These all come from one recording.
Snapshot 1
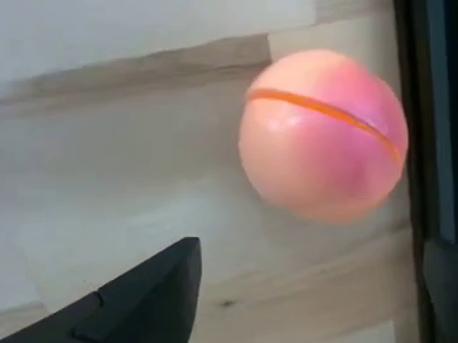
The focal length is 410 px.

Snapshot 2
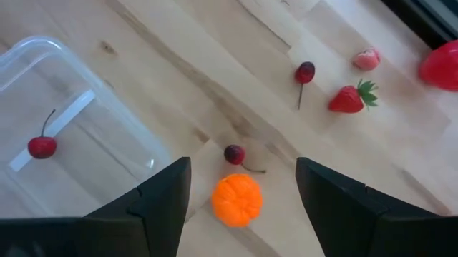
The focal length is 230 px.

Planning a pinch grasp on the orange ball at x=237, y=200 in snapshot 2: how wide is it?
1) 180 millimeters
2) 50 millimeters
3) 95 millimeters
2)
